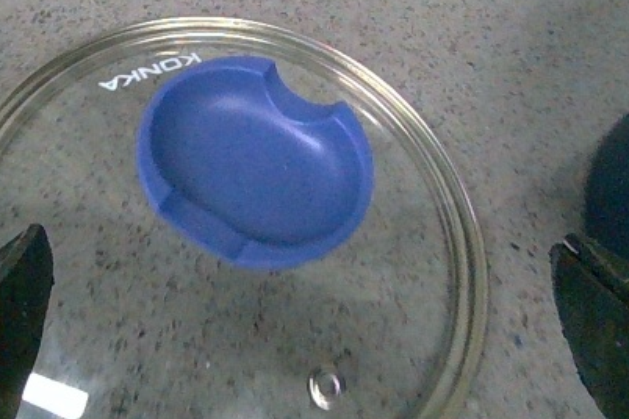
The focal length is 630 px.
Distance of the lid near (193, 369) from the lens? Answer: In this image, the depth of the lid near (193, 369) is roughly 17.2 cm.
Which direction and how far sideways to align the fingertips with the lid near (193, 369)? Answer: To line the gripper up with the lid near (193, 369), it needs to move 2.1 cm to the left.
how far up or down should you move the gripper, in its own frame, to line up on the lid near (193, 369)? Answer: Relative to where the jaws point in the wrist view, the lid near (193, 369) is 7.6 cm down.
